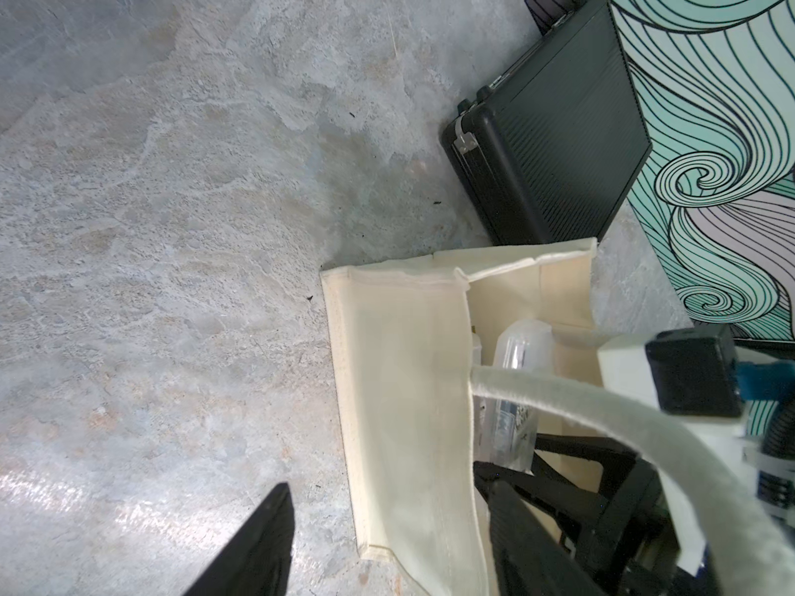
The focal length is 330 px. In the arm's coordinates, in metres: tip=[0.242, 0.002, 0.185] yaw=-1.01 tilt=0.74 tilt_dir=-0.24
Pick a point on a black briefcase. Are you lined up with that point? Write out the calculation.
Black briefcase: pixel (548, 143)
Going straight down, the gripper lands at: (257, 382)
Error right in the image ≈ 0.265 m
Error up in the image ≈ 0.208 m
Image right, in the arm's axes = (cos(yaw), sin(yaw)) = (cos(-1.01), sin(-1.01)) = (0.532, -0.847)
Image up, in the arm's axes = (-sin(yaw), cos(yaw)) = (0.847, 0.532)
Move = error right * image right + error up * image up = 0.265 * (0.532, -0.847) + 0.208 * (0.847, 0.532) = (0.317, -0.114) m
Goal = tip + move = (0.242, 0.002) + (0.317, -0.114) = (0.559, -0.112) m
Length of the move = sqrt(0.317^2 + (-0.114)^2) = 0.337 m
Lined up (within 0.02 m)? 0.337 >= 0.02, so no
